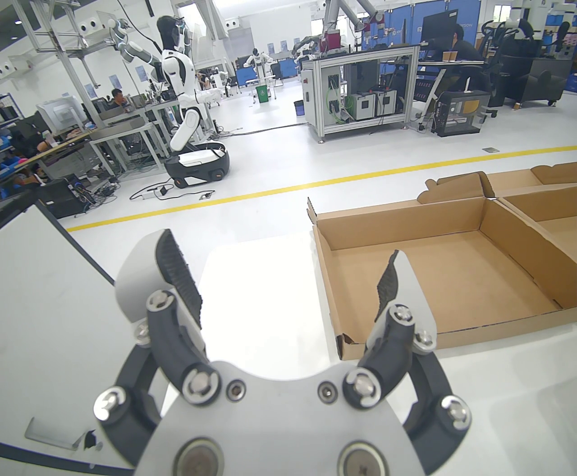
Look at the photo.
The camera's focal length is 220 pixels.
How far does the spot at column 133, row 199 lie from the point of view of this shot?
~257.6 centimetres.
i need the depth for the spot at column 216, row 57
~522.8 centimetres.
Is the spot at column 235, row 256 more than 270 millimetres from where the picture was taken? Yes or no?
Yes.
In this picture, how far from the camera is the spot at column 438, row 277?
~33.3 centimetres.
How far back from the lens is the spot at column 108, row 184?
~316.0 centimetres.
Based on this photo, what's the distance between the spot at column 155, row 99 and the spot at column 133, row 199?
~159.4 centimetres.
